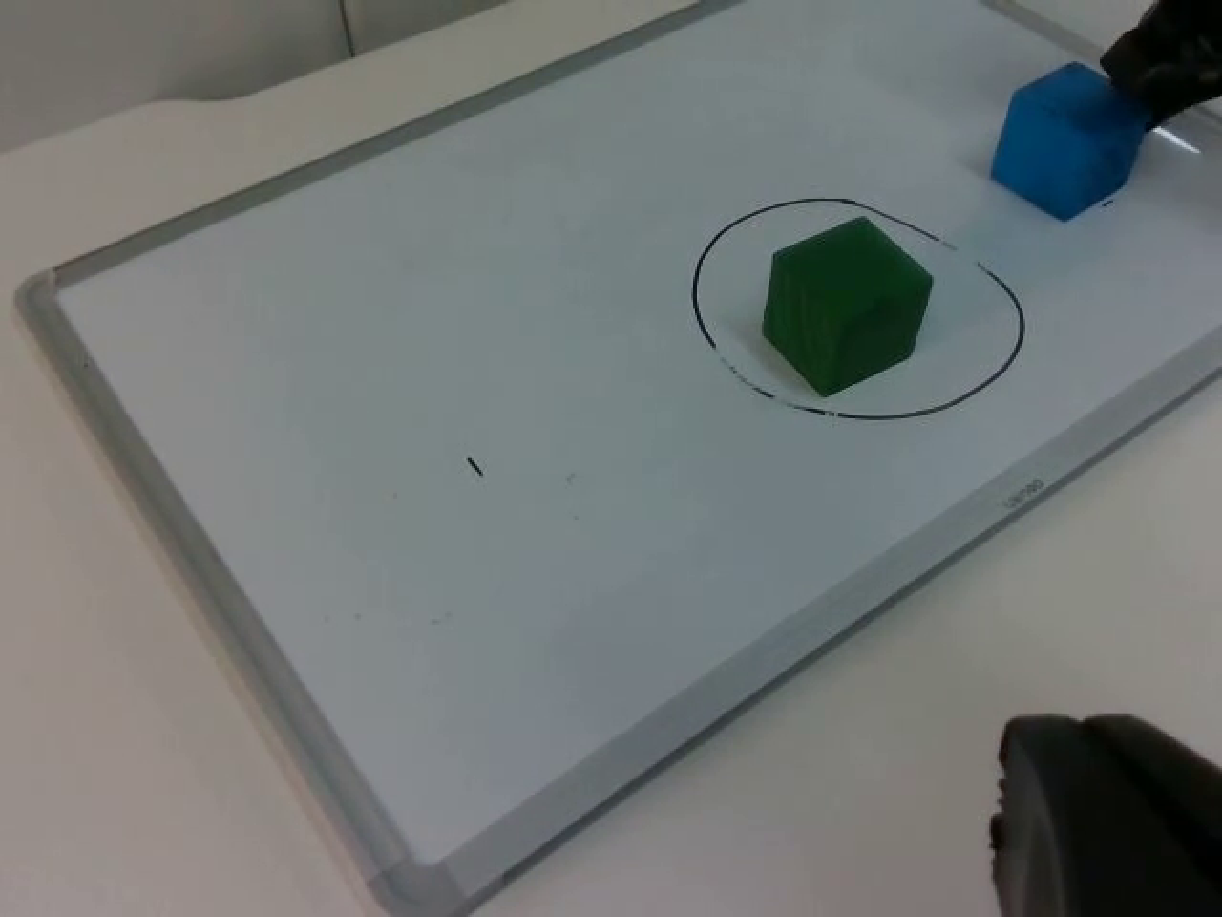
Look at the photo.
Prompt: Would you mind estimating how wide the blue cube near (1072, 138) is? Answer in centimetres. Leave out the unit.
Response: 7.2

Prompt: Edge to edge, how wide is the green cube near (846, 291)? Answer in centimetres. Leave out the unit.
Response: 7.2

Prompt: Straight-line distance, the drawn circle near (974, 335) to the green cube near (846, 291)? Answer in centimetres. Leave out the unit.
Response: 8.9

